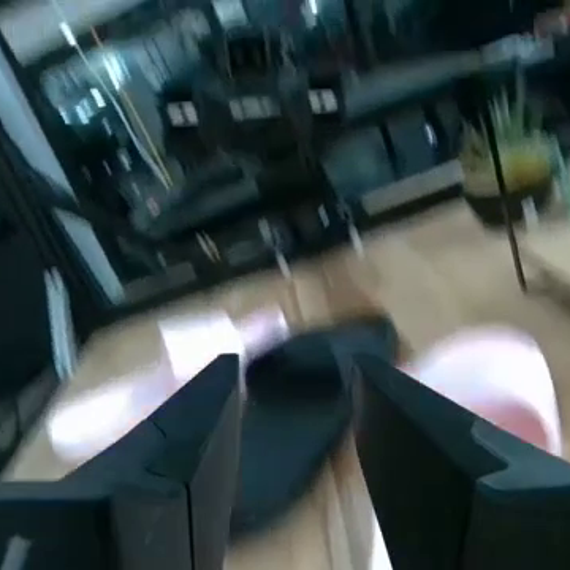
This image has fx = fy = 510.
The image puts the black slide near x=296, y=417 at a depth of 0.370 m.
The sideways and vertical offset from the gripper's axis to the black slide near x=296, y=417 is 0.021 m to the right and 0.163 m down.
